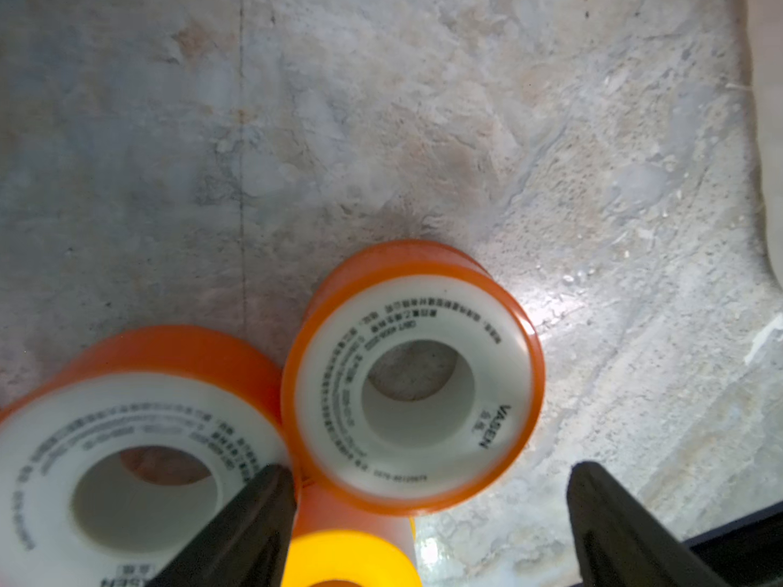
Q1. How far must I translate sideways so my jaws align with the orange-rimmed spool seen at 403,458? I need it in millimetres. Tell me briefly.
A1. Close to 8 millimetres to the left.

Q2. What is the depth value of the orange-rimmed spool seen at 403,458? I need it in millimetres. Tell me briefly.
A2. Its depth is about 99 millimetres.

